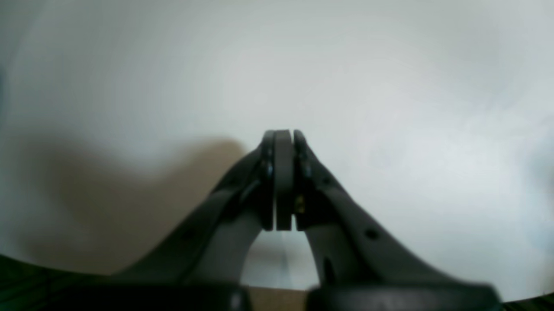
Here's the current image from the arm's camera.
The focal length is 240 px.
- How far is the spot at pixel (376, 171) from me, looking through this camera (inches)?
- roughly 5.9 in
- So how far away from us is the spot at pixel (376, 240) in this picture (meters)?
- roughly 0.061 m
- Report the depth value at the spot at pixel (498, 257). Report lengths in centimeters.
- roughly 14.0 cm
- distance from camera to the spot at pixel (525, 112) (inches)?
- roughly 5.4 in
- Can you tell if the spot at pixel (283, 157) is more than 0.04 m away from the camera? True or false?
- true
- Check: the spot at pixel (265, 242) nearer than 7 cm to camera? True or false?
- false
